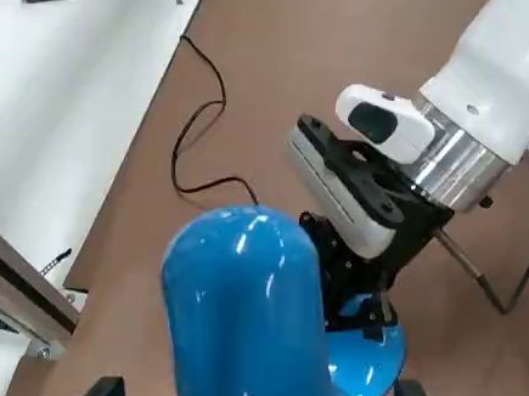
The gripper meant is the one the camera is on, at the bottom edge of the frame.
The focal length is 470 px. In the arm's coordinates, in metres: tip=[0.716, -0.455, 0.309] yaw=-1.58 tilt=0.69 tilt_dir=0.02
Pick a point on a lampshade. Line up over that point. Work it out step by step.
Lampshade: at (253, 335)
Where the gripper would land: (262, 386)
Error right in the image ≈ 0.000 m
Error up in the image ≈ 0.006 m
Image right, in the arm's axes = (cos(yaw), sin(yaw)) = (cos(-1.58), sin(-1.58)) = (-0.009, -1.000)
Image up, in the arm's axes = (-sin(yaw), cos(yaw)) = (1.000, -0.009)
Move = error right * image right + error up * image up = 0.000 * (-0.009, -1.000) + 0.006 * (1.000, -0.009) = (0.006, 0.000) m
Goal = tip + move = (0.716, -0.455) + (0.006, 0.000) = (0.722, -0.455) m
Distance to move = sqrt(0.006^2 + 0.000^2) = 0.006 m
Lined up to begin with (within 0.02 m)? 0.006 < 0.02, so yes
